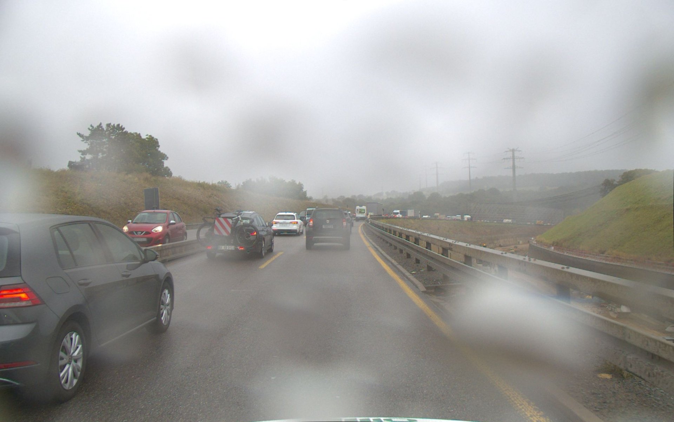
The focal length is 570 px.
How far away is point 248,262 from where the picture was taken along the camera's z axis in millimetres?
16727

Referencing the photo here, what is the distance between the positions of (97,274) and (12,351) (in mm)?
1363

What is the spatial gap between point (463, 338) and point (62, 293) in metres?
4.47

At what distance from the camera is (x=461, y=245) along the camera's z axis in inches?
396

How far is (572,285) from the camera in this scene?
215 inches

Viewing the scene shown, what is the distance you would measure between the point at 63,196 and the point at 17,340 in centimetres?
4693

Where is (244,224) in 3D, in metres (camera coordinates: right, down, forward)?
(-2.89, 0.48, 16.64)

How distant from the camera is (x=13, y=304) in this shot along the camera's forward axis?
3.74 metres

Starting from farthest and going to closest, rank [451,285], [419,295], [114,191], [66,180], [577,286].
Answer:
[114,191]
[66,180]
[451,285]
[419,295]
[577,286]

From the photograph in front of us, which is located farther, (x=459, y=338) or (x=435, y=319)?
(x=435, y=319)

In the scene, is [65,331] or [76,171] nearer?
[65,331]

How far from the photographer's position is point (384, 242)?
26.5 metres

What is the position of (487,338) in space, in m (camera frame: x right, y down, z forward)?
(1.68, 1.44, 6.58)

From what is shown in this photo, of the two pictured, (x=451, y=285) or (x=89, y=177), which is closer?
(x=451, y=285)

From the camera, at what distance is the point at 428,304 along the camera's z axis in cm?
942

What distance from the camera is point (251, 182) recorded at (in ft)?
54.9

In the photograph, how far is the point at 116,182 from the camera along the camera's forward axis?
2520 inches

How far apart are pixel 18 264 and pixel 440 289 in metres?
8.55

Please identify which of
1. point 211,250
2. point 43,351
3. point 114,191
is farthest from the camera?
point 114,191

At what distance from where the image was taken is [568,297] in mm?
5705

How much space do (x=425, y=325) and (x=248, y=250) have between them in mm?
9770

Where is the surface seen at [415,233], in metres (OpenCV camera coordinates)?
(2.02, 0.68, 15.62)

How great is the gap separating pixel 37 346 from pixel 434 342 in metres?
4.34
